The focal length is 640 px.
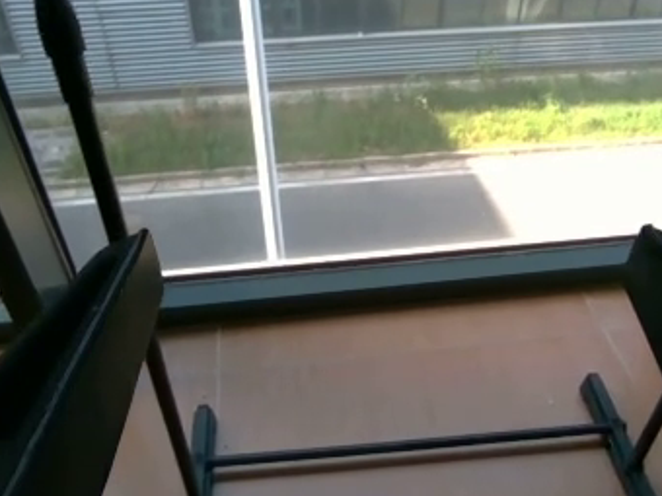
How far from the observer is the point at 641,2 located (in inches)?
46.15

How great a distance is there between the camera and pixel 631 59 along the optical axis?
4.095 feet

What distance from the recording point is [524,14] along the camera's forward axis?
1171 mm

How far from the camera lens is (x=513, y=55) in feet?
4.004

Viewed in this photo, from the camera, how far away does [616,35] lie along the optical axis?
1212 mm

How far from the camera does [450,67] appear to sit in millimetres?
1225

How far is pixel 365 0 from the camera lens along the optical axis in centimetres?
113.1
